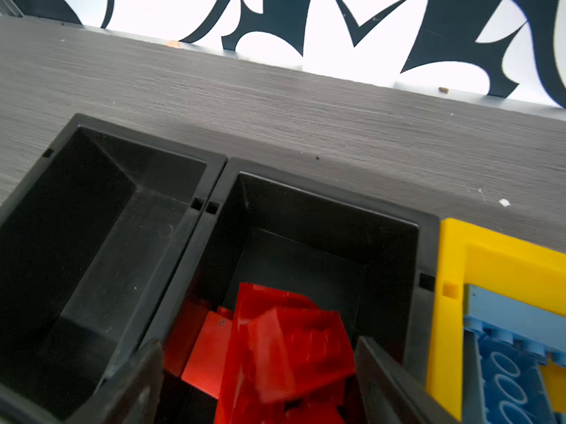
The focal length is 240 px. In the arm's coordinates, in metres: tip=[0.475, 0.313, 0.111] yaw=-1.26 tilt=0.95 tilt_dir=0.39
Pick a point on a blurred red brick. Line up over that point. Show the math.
Blurred red brick: pixel (303, 330)
Going straight down, the gripper lands at: (261, 348)
Offset right in the picture ≈ 0.020 m
Offset up in the picture ≈ 0.007 m
Picture right, in the arm's axes = (cos(yaw), sin(yaw)) = (cos(-1.26), sin(-1.26)) = (0.306, -0.952)
Picture up, in the arm's axes = (-sin(yaw), cos(yaw)) = (0.952, 0.306)
Move = offset right × picture right + offset up × picture up = 0.020 × (0.306, -0.952) + 0.007 × (0.952, 0.306) = (0.013, -0.017) m
Target = tip + move = (0.475, 0.313) + (0.013, -0.017) = (0.488, 0.296) m
Distance to move = √(0.013² + (-0.017)²) = 0.021 m
Lined up before the move (within 0.02 m)? 0.021 ≥ 0.02, so no
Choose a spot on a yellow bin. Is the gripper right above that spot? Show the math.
Yellow bin: pixel (524, 264)
Going straight down, the gripper lands at: (261, 348)
Offset right in the picture ≈ 0.132 m
Offset up in the picture ≈ 0.033 m
Picture right, in the arm's axes = (cos(yaw), sin(yaw)) = (cos(-1.26), sin(-1.26)) = (0.306, -0.952)
Picture up, in the arm's axes = (-sin(yaw), cos(yaw)) = (0.952, 0.306)
Move = offset right × picture right + offset up × picture up = 0.132 × (0.306, -0.952) + 0.033 × (0.952, 0.306) = (0.072, -0.116) m
Target = tip + move = (0.475, 0.313) + (0.072, -0.116) = (0.547, 0.197) m
Distance to move = √(0.072² + (-0.116)²) = 0.137 m
Lined up (within 0.02 m)? 0.137 ≥ 0.02, so no
